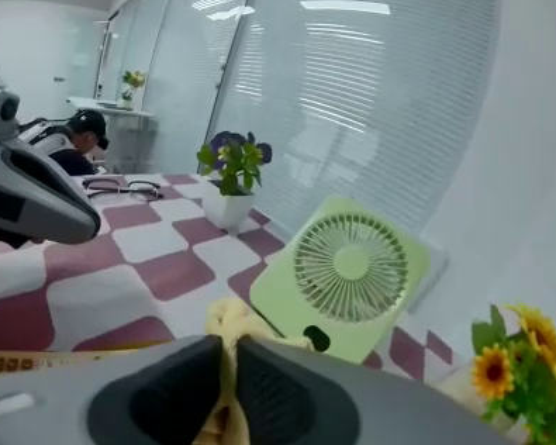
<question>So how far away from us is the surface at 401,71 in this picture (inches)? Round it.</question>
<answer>23 in</answer>
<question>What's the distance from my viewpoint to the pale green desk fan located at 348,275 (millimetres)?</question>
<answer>204 mm</answer>
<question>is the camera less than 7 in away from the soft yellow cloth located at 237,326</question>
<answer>Yes</answer>
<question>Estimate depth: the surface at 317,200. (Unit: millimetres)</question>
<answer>797 mm</answer>
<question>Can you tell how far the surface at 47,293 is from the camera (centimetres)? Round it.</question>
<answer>11 cm</answer>
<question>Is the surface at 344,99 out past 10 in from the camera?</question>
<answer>Yes</answer>
